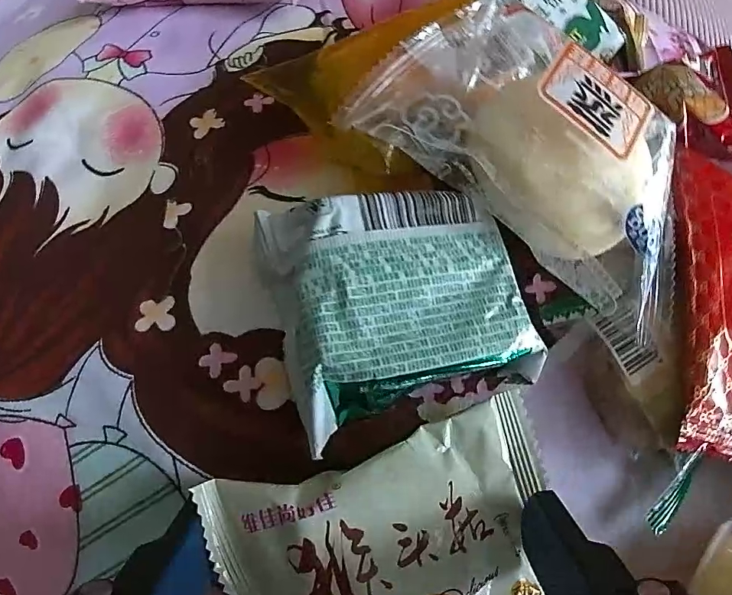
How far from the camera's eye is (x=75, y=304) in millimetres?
121

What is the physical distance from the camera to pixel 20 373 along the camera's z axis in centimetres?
11.1

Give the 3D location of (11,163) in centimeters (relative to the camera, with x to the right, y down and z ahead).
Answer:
(-13.4, -5.8, 13.8)

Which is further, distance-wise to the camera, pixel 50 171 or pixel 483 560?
pixel 50 171

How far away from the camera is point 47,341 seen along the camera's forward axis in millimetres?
115

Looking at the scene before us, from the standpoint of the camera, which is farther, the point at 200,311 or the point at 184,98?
the point at 184,98

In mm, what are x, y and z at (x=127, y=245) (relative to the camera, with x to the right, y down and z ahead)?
(-72, -18, 131)

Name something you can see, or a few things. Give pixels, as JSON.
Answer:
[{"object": "green-printed packet", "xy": [410, 292]}]

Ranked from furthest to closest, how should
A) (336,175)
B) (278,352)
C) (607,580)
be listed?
(336,175)
(278,352)
(607,580)

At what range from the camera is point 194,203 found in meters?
0.140

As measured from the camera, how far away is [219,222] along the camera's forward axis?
0.457 ft

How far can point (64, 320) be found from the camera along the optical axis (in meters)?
0.119

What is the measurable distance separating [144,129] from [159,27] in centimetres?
7.0

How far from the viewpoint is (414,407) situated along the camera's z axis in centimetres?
12.3

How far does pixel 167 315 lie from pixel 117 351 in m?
0.018

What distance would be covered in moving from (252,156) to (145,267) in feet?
0.167

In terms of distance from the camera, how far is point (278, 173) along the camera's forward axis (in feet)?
0.490

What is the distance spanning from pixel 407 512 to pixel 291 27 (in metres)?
0.189
